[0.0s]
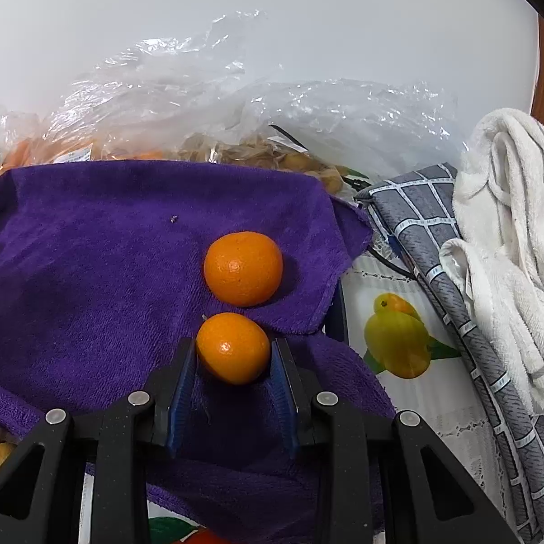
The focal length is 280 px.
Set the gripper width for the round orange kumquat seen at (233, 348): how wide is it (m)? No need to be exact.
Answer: 0.03 meters
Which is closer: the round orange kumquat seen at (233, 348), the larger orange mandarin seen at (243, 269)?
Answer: the round orange kumquat
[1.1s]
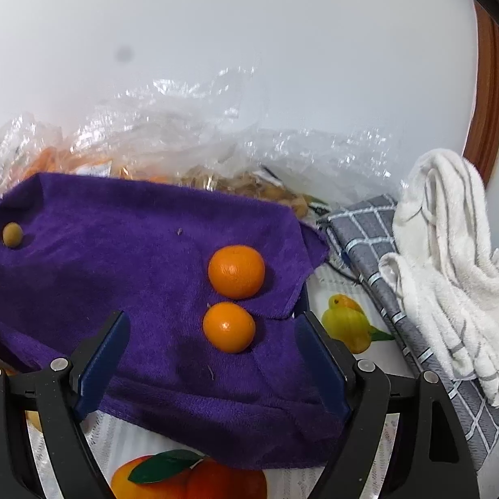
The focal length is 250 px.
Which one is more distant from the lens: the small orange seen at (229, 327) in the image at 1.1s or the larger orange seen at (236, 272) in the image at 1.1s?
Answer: the larger orange
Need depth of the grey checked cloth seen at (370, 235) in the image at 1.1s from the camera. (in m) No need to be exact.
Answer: 0.22 meters
